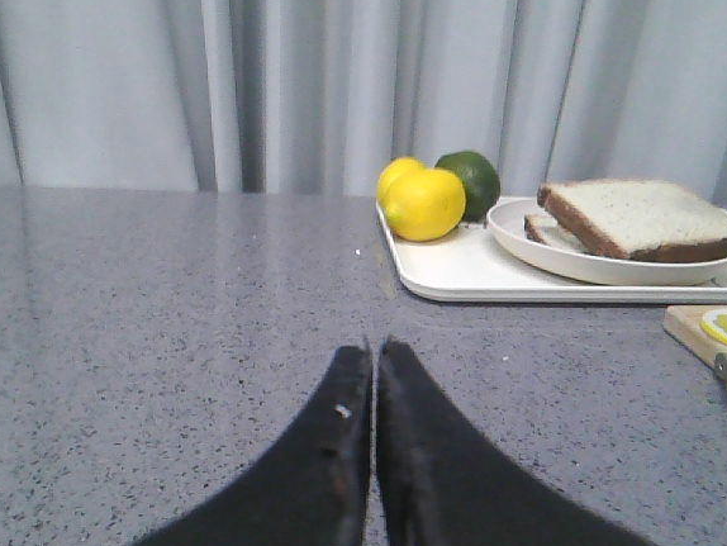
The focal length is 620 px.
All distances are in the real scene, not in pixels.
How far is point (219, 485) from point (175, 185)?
1.708 ft

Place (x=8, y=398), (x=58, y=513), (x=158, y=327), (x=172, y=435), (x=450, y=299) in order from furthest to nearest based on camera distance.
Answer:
(x=450, y=299)
(x=158, y=327)
(x=8, y=398)
(x=172, y=435)
(x=58, y=513)

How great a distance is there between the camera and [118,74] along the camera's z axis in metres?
0.667

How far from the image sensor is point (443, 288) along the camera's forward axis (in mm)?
424

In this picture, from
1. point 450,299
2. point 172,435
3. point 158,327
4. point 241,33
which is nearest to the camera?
point 172,435

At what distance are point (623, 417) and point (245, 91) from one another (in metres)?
0.561

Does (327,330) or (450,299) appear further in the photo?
(450,299)

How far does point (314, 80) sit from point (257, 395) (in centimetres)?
49.7

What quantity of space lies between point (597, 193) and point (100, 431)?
40.3cm

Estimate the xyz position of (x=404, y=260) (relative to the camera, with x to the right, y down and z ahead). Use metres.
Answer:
(0.034, -0.010, 0.509)

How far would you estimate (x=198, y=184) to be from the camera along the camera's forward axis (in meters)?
0.739

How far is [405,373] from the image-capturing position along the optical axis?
104mm

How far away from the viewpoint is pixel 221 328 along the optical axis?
1.267 feet

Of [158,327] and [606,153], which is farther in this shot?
[606,153]

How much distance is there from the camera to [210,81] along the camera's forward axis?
688mm

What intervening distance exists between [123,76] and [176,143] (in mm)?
88

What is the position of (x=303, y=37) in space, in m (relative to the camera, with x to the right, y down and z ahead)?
(-0.068, -0.267, 0.695)

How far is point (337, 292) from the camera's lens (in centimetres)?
44.6

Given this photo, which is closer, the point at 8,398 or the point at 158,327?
the point at 8,398

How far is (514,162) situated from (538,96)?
80mm

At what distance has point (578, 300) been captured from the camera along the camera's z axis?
43.7 cm

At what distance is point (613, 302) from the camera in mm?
440

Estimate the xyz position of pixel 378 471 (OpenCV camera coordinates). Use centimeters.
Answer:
(0.3, 3.4, 10.9)
